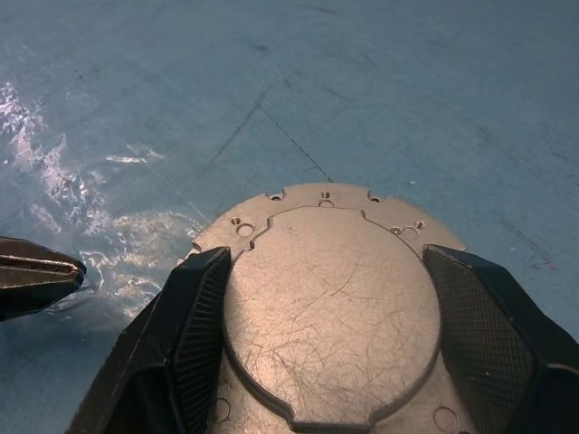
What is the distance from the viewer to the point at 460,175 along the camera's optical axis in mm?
179

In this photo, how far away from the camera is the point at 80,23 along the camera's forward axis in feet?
0.88

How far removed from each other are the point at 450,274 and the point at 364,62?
0.18 m

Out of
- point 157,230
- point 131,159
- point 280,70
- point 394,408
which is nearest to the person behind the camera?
point 394,408

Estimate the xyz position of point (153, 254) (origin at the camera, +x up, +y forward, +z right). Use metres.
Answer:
(-0.017, 0.163, -0.061)

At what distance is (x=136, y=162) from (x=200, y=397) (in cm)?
15.2

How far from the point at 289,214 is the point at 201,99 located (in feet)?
0.46

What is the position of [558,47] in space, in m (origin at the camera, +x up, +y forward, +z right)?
(0.111, 0.232, 0.177)

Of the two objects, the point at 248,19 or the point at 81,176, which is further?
the point at 248,19

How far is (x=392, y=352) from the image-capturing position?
0.265ft

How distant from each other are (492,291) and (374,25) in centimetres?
23.7

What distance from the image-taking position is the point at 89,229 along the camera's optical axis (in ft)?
0.56

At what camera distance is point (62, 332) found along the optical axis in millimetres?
143

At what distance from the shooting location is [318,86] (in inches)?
8.63

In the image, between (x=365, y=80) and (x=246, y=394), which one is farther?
(x=365, y=80)

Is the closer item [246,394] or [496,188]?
[246,394]

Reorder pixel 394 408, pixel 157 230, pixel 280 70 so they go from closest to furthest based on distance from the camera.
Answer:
pixel 394 408
pixel 157 230
pixel 280 70

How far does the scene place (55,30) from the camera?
0.26 metres

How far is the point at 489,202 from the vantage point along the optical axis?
0.554ft

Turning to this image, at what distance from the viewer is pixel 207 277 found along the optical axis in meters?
0.08

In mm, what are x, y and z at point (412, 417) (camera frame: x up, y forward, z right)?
(-44, 77, 27)

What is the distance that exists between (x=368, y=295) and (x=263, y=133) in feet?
0.44

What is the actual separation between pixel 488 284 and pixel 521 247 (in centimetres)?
10.1
